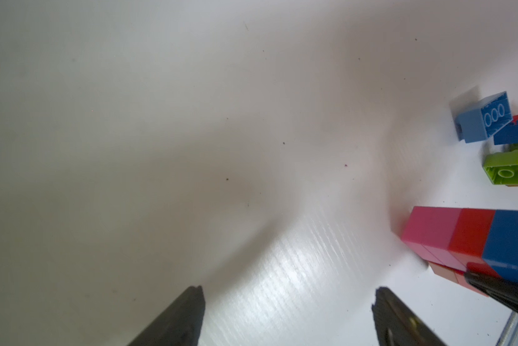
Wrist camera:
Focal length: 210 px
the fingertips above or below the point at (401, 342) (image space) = above
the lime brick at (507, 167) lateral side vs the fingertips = right
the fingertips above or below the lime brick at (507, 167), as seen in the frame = below
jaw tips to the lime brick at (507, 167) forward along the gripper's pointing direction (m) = 0.150
